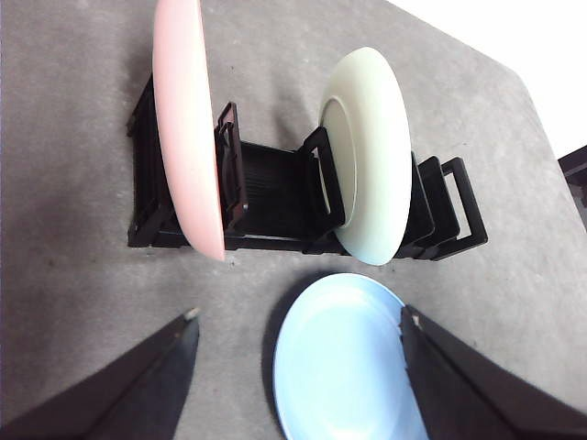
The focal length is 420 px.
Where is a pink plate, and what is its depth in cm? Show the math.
Location: (180, 71)
Edges: (158, 133), (213, 127)
Size in pixels = sqrt((213 - 158)^2 + (133 - 127)^2) = 55 px
Actual size: about 3.1 cm
Depth = focal length * actual size / size in pixels = 420 * 3.1 / 55 = 23.7 cm
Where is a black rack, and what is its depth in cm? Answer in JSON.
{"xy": [276, 208], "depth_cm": 43.5}
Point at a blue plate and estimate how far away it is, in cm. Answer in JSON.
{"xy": [341, 382], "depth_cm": 40.3}
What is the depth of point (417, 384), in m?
0.107
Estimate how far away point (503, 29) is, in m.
0.896
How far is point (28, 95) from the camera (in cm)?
34.4
